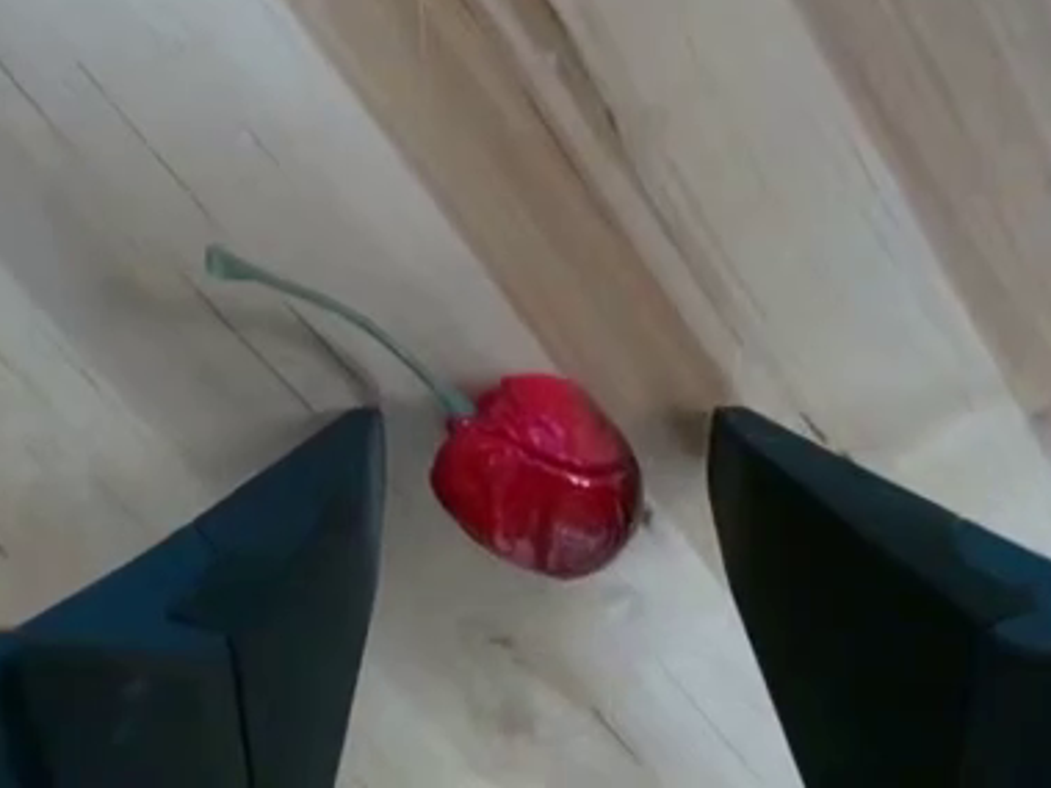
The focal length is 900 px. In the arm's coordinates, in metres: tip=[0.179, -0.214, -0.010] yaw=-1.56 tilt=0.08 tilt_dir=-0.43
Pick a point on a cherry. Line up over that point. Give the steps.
Cherry: pixel (535, 474)
Going straight down, the gripper lands at: (558, 448)
Gap right in the image ≈ -0.004 m
Gap up in the image ≈ 0.001 m
Image right, in the arm's axes = (cos(yaw), sin(yaw)) = (cos(-1.56), sin(-1.56)) = (0.011, -1.000)
Image up, in the arm's axes = (-sin(yaw), cos(yaw)) = (1.000, 0.011)
Move = gap right · image right + gap up · image up = -0.004 · (0.011, -1.000) + 0.001 · (1.000, 0.011) = (0.001, 0.004) m
Target = tip + move = (0.179, -0.214) + (0.001, 0.004) = (0.180, -0.210) m
Length of the move = √(0.001² + 0.004²) = 0.004 m
Lined up before moving (within 0.02 m)? 0.004 < 0.02, so yes
